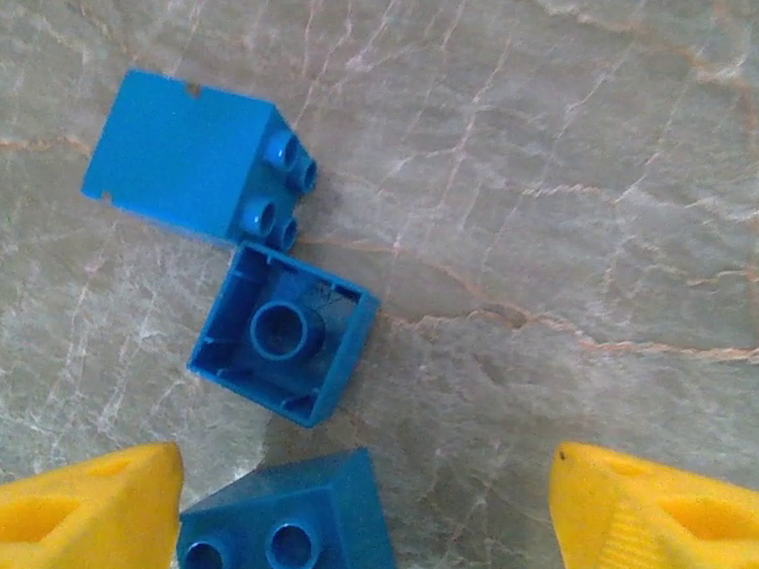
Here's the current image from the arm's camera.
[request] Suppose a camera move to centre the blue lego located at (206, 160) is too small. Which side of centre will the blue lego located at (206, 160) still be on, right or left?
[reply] Left
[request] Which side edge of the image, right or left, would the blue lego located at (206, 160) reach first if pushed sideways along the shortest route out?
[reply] Left
